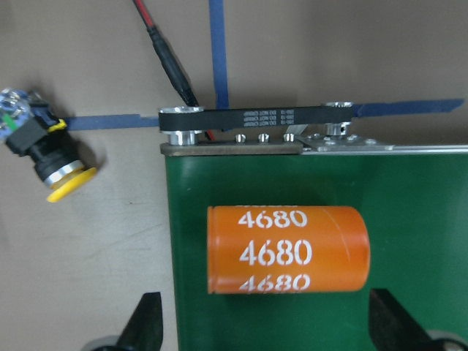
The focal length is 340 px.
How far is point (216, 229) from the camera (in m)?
0.163
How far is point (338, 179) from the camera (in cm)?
20.0
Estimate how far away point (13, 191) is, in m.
0.267
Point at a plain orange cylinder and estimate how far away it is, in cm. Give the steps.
Location: (267, 248)
Edge pixels: (208, 250), (369, 248)
Size in pixels = √((369 - 208)² + (250 - 248)²) = 161 px
Real size ≈ 8.0 cm
Depth = focal length · real size / size in pixels = 340 · 8.0 / 161 = 16.9 cm
